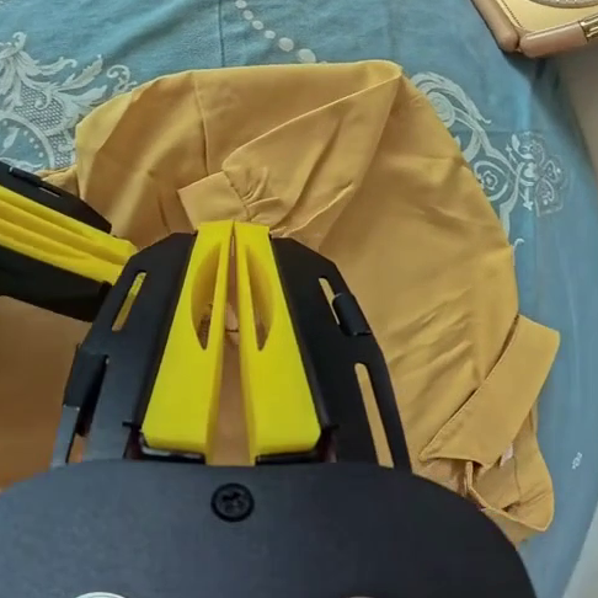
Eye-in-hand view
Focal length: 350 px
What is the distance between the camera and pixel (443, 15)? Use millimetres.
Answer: Around 412 millimetres.
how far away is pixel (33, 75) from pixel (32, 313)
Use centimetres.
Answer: The distance is about 23.0 centimetres.
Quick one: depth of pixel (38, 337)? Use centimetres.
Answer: That's 22.6 centimetres.
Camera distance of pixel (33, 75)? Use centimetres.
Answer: Estimated at 21.8 centimetres.
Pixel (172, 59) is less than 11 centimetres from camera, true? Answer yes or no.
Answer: no
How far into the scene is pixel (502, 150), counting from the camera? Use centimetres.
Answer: 42.6 centimetres or so.
